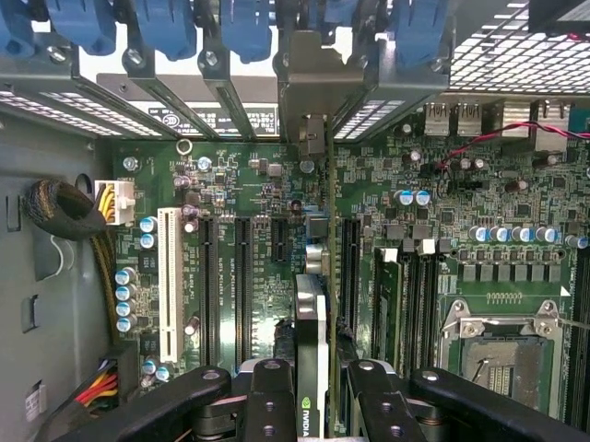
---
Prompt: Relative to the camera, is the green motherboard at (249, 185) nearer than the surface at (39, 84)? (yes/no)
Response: No.

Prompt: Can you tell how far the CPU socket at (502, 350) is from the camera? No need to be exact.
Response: 0.22m.

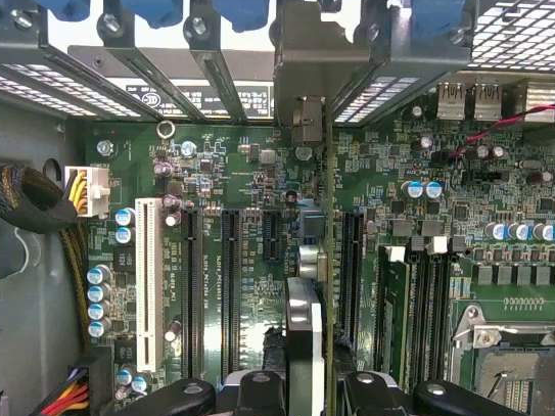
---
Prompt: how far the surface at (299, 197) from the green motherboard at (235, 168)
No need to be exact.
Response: 0.04m.

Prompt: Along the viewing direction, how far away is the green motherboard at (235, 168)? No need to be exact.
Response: 0.21m.

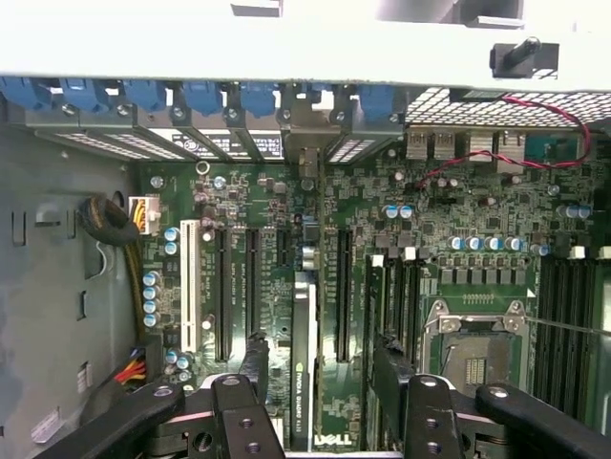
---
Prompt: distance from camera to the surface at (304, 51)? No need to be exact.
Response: 0.10m.

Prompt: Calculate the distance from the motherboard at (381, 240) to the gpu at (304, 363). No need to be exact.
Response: 0.11m.

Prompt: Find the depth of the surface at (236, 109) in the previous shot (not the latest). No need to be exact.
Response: 0.17m.

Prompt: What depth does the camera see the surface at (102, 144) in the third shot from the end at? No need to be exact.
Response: 0.20m.

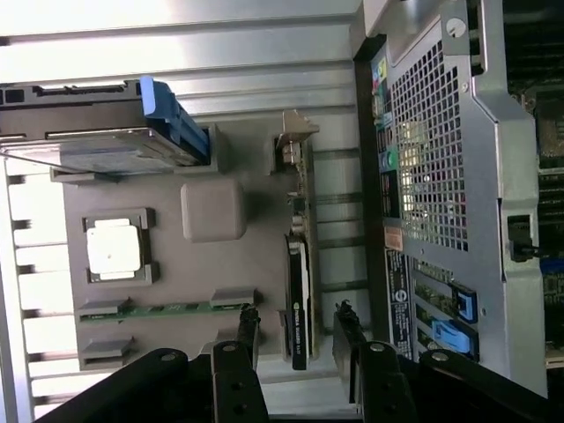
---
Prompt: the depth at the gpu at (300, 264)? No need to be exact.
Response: 0.23m.

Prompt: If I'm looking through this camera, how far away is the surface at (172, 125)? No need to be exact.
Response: 0.17m.

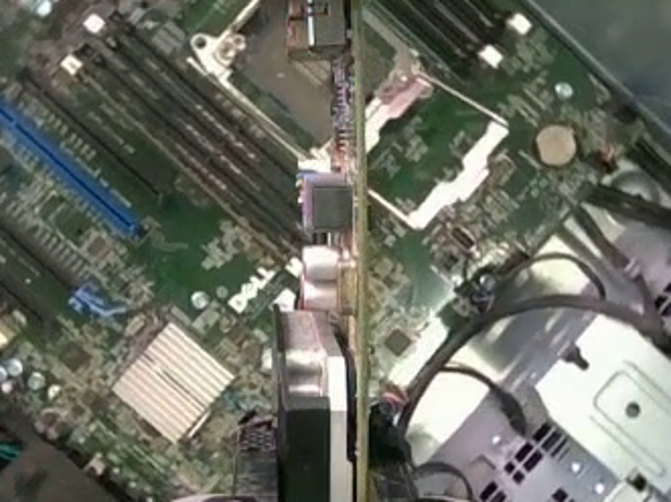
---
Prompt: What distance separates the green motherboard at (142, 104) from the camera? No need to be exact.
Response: 0.37m.

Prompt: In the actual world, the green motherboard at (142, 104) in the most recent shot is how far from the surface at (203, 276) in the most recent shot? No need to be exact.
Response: 0.09m.

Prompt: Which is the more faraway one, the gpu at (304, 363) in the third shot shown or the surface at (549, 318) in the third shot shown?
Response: The surface at (549, 318) in the third shot shown.

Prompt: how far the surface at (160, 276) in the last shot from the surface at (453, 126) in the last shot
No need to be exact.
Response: 0.16m.

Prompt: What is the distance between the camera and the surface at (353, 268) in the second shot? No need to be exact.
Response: 0.21m.

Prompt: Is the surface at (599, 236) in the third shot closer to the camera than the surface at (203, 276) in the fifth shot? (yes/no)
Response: Yes.

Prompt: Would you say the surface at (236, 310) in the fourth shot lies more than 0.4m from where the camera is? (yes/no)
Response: No.

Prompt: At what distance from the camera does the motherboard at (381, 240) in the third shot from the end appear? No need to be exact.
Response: 0.25m.

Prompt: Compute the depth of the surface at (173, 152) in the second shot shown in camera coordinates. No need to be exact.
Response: 0.20m.

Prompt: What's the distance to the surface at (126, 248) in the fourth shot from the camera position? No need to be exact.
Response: 0.28m.

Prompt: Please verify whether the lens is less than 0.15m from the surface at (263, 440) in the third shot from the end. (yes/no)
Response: Yes.

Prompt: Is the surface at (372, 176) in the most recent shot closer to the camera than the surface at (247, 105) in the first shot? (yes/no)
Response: No.

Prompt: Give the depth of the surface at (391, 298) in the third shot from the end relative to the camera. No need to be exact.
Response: 0.26m.

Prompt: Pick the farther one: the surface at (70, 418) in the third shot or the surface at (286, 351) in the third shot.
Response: The surface at (286, 351) in the third shot.

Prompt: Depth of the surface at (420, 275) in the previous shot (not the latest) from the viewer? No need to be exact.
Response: 0.27m.

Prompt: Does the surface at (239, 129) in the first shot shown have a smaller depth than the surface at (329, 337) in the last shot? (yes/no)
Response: No.

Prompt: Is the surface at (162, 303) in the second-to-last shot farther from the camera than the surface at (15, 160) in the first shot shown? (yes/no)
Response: Yes.

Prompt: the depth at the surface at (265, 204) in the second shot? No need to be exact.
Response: 0.21m.

